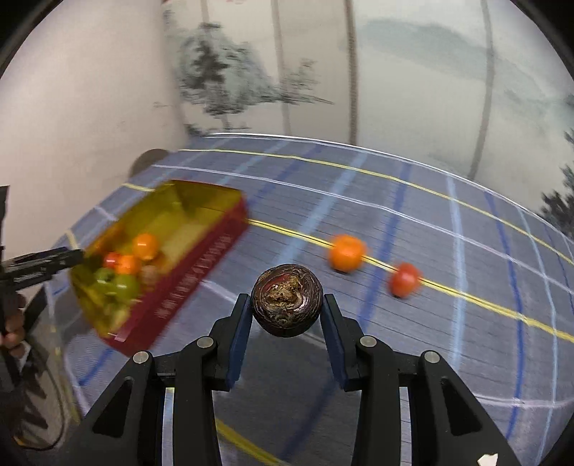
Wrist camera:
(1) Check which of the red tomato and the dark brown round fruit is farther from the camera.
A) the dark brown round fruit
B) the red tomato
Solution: B
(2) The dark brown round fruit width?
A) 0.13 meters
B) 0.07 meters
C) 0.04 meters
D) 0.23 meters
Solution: C
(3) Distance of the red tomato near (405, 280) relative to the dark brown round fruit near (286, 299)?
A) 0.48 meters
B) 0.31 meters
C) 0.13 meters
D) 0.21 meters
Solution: C
